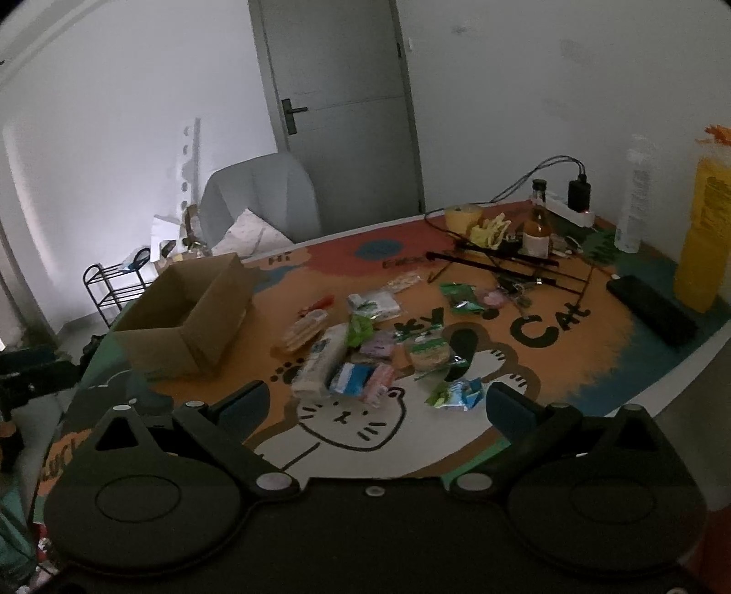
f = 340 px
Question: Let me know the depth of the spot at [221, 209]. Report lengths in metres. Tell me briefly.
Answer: The depth is 1.21 m.

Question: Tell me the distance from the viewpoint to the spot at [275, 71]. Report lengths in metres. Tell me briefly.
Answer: 1.64 m from the camera.

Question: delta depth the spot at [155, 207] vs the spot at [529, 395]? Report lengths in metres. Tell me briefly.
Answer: The spot at [155, 207] is farther by 1.52 m.

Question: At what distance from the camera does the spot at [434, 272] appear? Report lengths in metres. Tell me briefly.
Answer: I'd estimate 0.57 m.

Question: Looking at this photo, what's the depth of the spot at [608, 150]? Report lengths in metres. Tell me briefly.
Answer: I'd say 0.62 m.

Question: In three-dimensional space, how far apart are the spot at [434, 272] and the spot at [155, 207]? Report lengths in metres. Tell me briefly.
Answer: Around 2.09 m, point to point.

